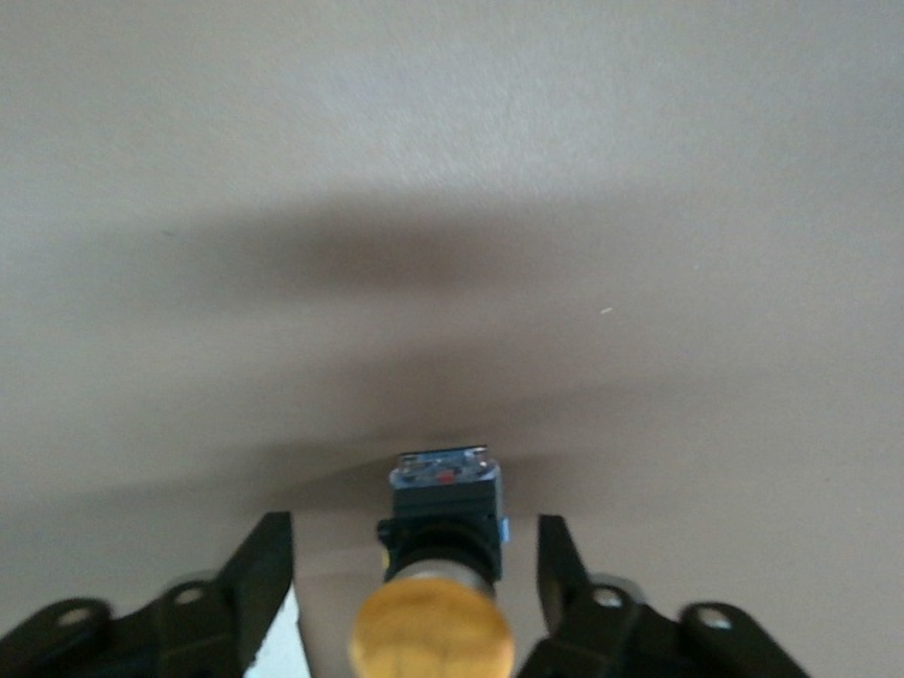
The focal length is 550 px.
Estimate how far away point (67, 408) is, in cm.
18.4
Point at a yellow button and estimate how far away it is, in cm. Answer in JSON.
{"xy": [418, 627], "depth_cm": 12.1}
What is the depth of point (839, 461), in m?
0.203
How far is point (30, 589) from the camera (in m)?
0.201
